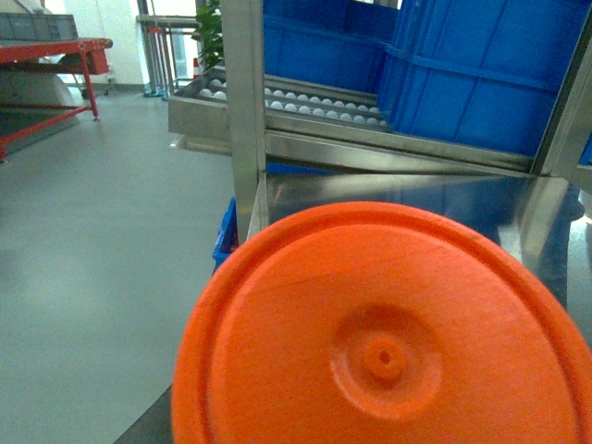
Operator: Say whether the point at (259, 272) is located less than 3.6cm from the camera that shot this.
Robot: no
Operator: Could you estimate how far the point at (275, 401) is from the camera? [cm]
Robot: 7.2cm
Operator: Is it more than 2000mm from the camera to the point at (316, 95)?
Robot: no
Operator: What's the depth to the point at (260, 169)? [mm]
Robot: 741mm
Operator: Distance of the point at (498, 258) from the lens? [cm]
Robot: 8.7cm
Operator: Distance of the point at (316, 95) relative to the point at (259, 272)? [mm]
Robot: 1142mm
